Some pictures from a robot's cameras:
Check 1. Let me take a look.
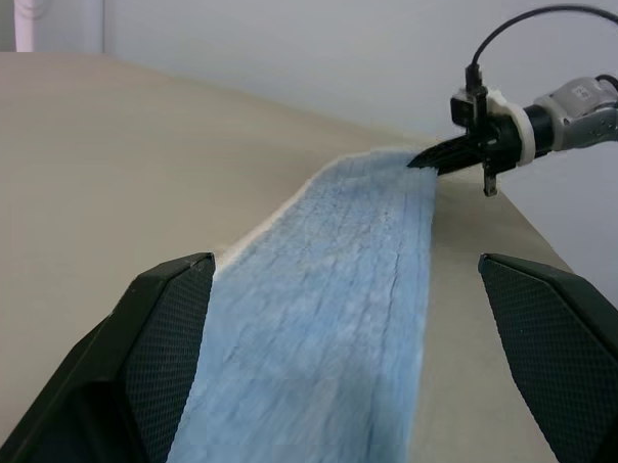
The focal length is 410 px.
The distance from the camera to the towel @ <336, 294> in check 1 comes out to 21.4 cm.
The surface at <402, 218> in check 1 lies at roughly 32.6 cm from the camera.
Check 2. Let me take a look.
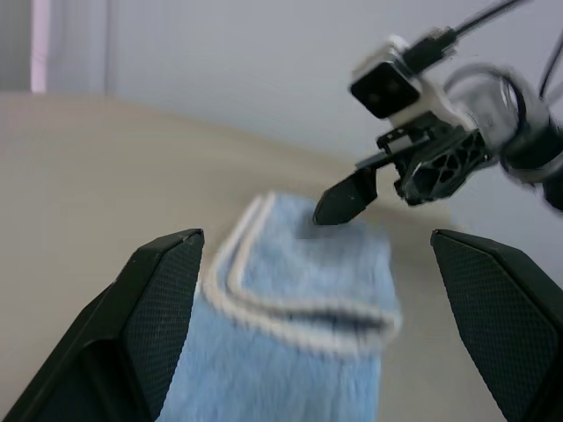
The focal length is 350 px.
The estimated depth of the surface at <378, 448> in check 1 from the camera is 13.7 cm.
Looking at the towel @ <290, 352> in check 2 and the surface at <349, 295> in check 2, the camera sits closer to the towel @ <290, 352> in check 2.
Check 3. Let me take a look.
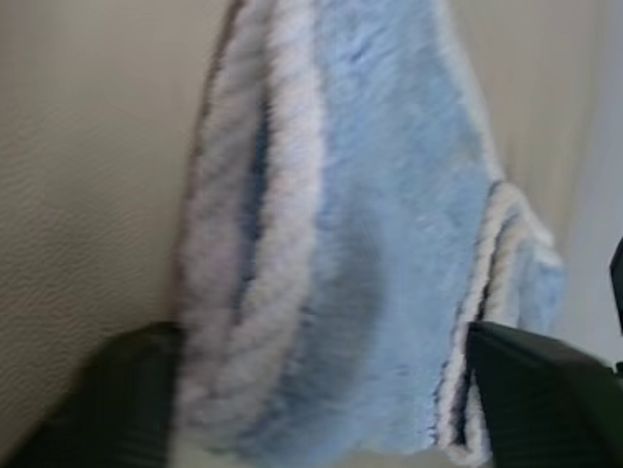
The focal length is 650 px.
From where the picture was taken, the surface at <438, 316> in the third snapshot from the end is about 22.3 cm away.
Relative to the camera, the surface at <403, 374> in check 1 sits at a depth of 17.3 cm.
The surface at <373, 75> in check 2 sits 23.5 cm from the camera.
